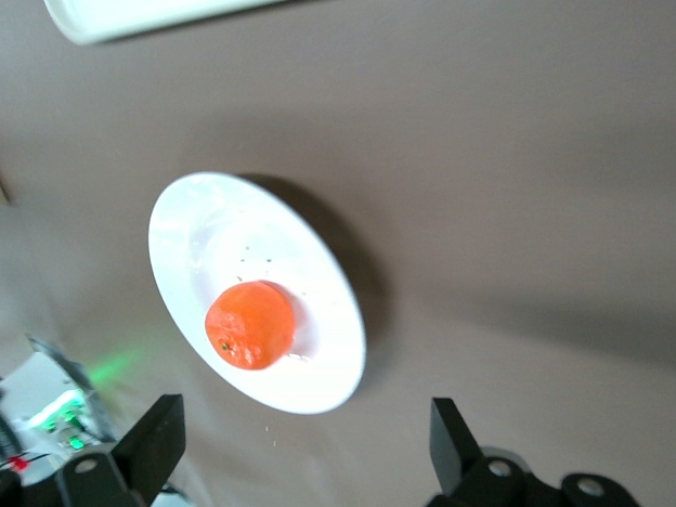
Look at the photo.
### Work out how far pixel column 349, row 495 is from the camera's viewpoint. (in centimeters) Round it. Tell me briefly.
About 45 cm.

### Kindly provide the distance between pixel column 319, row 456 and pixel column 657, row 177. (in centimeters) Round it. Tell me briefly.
Approximately 39 cm.

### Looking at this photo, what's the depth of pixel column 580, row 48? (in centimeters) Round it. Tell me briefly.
Maybe 19 cm.

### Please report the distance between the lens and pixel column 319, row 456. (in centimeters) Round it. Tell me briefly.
About 44 cm from the camera.

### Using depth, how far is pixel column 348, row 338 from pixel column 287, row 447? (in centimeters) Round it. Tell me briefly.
Estimated: 24 cm.

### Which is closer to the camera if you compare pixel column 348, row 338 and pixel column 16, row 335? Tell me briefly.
The nearer one is pixel column 348, row 338.

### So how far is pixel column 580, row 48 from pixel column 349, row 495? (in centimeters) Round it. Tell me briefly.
My estimate is 45 cm.

